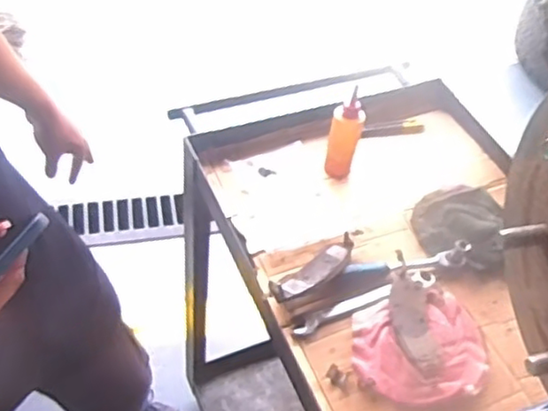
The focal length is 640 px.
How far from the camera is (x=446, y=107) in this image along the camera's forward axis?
1.040 meters

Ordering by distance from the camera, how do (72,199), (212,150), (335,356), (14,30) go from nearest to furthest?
(335,356), (212,150), (72,199), (14,30)

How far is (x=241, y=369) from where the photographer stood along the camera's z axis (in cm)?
155.2

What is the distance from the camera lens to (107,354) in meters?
0.978

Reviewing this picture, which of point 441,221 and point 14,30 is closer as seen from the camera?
point 441,221

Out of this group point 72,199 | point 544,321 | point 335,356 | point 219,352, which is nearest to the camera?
point 544,321

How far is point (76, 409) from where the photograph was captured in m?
1.070

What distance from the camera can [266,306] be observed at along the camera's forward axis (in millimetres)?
776

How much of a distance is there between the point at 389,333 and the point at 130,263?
123.9cm

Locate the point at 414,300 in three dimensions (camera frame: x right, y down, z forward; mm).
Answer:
(180, 122, 817)

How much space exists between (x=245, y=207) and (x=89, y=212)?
42.68 inches

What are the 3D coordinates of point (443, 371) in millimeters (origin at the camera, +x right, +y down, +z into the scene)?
(198, 195, 748)

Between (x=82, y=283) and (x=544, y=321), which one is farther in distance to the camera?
(x=82, y=283)

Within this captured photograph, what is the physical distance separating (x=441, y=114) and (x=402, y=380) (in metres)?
0.475

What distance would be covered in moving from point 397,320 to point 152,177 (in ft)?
4.492

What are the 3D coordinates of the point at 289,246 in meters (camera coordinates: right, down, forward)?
(0.021, 0.055, 0.862)

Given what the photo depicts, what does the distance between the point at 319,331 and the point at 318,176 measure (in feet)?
0.831

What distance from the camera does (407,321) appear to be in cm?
79.2

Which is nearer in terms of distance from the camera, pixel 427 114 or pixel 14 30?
pixel 427 114

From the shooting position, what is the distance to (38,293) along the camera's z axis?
0.791m

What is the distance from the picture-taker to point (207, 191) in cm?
90.0

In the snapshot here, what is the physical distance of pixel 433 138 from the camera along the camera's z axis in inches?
41.00

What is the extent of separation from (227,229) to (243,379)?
778mm
